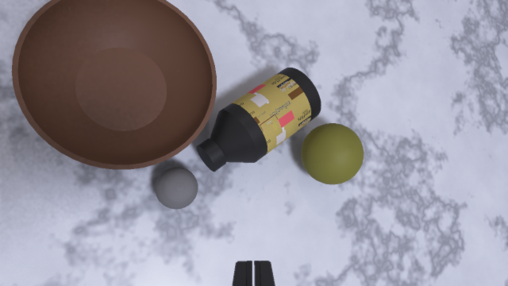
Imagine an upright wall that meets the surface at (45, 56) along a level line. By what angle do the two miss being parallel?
43 degrees
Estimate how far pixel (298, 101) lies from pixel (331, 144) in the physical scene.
2.2 in
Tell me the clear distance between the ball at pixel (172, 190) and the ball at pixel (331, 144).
4.5 in
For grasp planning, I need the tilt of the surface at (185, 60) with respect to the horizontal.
45 degrees
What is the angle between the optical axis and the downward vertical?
22 degrees
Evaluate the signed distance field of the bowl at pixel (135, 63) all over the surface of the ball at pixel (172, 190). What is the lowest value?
0.6 in
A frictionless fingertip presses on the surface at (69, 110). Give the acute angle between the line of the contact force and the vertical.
37 degrees
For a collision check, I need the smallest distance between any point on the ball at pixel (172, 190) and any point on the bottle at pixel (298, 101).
0.6 in
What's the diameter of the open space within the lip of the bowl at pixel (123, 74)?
6.2 in
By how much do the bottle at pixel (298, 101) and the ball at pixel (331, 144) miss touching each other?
0.4 in
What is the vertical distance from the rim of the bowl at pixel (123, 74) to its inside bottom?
1.7 in
